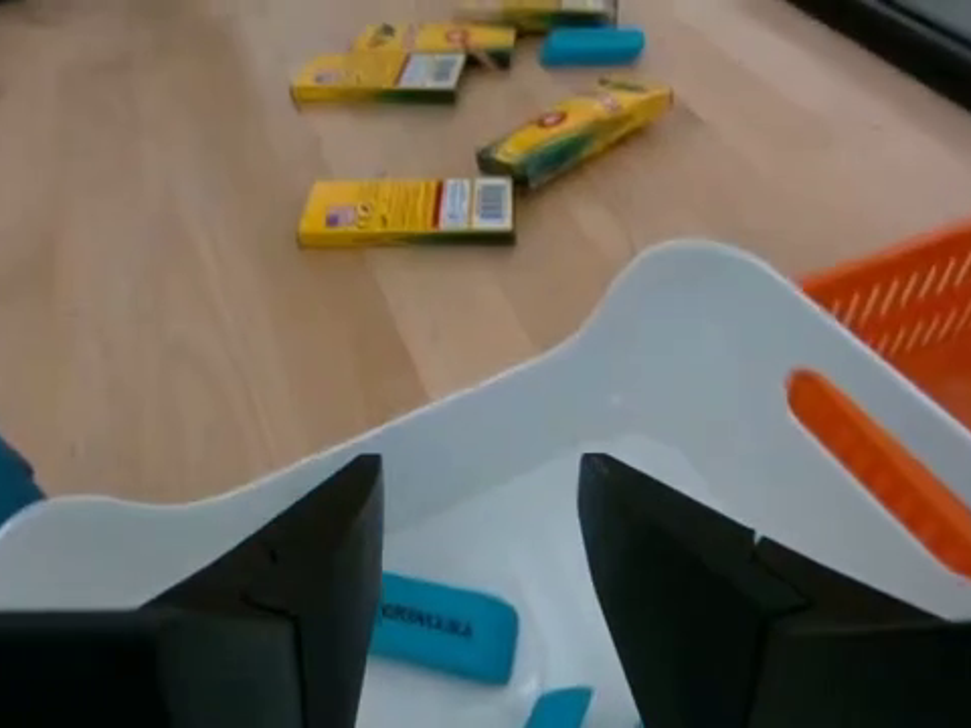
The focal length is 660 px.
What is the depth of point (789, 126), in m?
0.322
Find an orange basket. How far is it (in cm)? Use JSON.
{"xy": [947, 302], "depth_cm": 21.4}
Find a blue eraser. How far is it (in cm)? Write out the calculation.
Position in the image: (444, 625)
Edge pixels: (436, 668), (455, 589)
Span in pixels = sqrt((455 - 436)^2 + (668 - 589)^2) = 81 px
Actual span ≈ 2.1 cm
Depth = focal length * actual span / span in pixels = 660 * 2.1 / 81 = 17.1 cm
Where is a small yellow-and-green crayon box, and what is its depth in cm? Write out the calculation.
Position in the image: (363, 213)
Edge pixels: (301, 215), (512, 209)
Span in pixels = sqrt((512 - 301)^2 + (215 - 209)^2) = 211 px
Actual span ≈ 9.5 cm
Depth = focal length * actual span / span in pixels = 660 * 9.5 / 211 = 29.7 cm
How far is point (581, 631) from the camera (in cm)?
18.6
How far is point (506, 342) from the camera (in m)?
0.256
